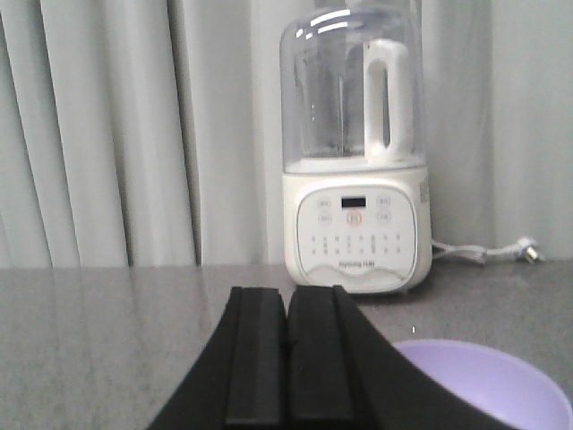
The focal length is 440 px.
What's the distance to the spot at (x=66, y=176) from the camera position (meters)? From where the picture was taken, the spot at (x=66, y=176) is about 0.817 meters away.
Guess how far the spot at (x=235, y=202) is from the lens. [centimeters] From the lens, the spot at (x=235, y=202) is about 78.6 centimeters away.
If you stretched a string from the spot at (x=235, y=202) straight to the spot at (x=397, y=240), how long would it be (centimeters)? Going straight from the spot at (x=235, y=202) to the spot at (x=397, y=240) covers 33.1 centimeters.
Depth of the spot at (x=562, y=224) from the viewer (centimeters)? Measured from the camera, the spot at (x=562, y=224) is 70.2 centimeters away.
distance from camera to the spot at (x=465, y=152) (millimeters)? From the lens, the spot at (x=465, y=152) is about 715 millimeters away.
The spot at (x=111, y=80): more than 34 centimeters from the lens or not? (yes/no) yes
